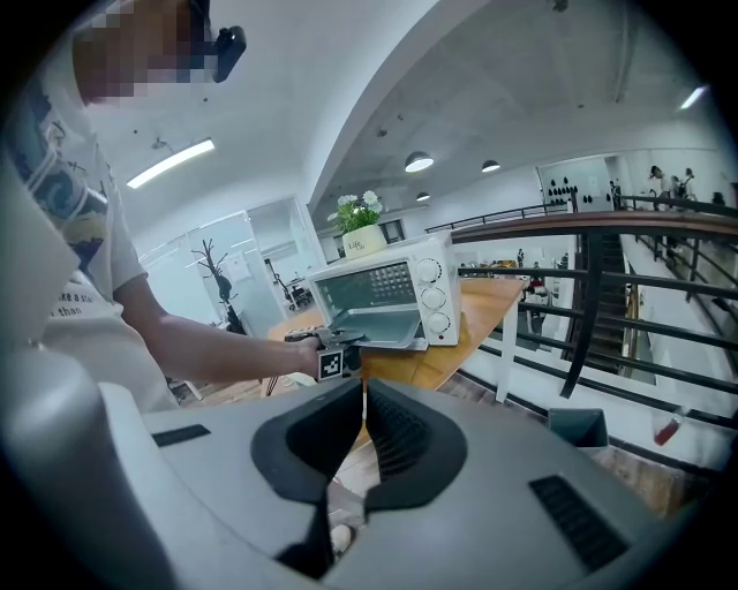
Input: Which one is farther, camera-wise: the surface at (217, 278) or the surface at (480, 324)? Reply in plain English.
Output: The surface at (217, 278), by depth.
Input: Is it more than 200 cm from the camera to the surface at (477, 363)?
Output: nope
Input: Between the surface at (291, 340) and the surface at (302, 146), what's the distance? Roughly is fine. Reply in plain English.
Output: Around 328 cm, point to point.
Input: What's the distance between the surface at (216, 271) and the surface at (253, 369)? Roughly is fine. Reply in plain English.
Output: About 206 cm apart.
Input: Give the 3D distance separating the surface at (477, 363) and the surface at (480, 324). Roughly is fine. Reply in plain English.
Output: Around 90 cm.
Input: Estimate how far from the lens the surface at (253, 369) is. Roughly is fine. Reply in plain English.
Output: 23 cm from the camera.
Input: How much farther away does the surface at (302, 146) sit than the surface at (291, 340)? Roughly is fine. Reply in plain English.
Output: Roughly 191 cm farther from the camera.
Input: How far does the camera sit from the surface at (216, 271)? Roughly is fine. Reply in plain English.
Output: I'd say 159 cm.
